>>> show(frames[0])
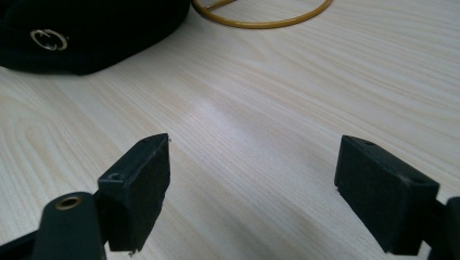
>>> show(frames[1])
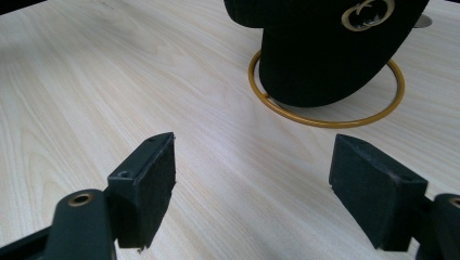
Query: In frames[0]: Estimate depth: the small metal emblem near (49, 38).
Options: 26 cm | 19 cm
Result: 19 cm
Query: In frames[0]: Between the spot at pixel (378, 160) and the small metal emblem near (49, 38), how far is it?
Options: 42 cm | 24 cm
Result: 24 cm
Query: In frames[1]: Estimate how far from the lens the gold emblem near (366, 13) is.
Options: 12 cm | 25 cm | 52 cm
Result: 12 cm
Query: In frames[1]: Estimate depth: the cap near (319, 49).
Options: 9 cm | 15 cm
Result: 15 cm
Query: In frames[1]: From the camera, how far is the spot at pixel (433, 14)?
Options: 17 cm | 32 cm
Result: 32 cm
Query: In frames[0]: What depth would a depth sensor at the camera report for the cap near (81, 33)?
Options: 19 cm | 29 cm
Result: 19 cm
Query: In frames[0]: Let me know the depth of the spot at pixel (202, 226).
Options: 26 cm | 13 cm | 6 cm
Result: 13 cm
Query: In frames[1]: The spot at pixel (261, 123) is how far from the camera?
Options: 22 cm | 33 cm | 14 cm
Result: 22 cm
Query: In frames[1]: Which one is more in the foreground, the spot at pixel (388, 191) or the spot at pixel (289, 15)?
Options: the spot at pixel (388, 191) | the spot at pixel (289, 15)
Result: the spot at pixel (388, 191)
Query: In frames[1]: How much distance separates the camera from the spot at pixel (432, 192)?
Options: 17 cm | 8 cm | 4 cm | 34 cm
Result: 17 cm
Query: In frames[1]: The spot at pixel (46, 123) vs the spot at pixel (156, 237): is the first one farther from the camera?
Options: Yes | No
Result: Yes
